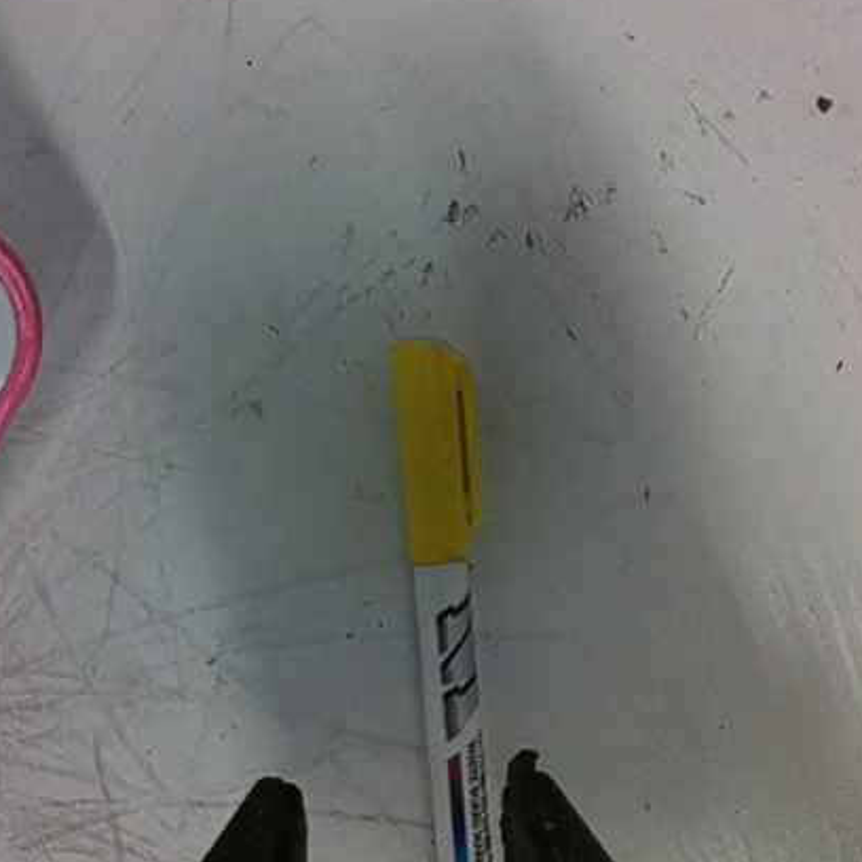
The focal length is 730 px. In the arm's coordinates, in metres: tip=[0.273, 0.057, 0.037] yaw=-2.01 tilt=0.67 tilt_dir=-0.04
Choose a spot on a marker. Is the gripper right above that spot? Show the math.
Marker: pixel (436, 387)
Spot straight below the gripper: (473, 740)
Gap right in the image ≈ -0.005 m
Gap up in the image ≈ 0.069 m
Image right, in the arm's axes = (cos(yaw), sin(yaw)) = (cos(-2.01), sin(-2.01)) = (-0.425, -0.905)
Image up, in the arm's axes = (-sin(yaw), cos(yaw)) = (0.905, -0.425)
Move = gap right × image right + gap up × image up = -0.005 × (-0.425, -0.905) + 0.069 × (0.905, -0.425) = (0.065, -0.025) m
New position = tip + move = (0.273, 0.057) + (0.065, -0.025) = (0.338, 0.032) m
Length of the move = √(0.065² + (-0.025)²) = 0.070 m
Lined up (within 0.02 m)? 0.070 ≥ 0.02, so no
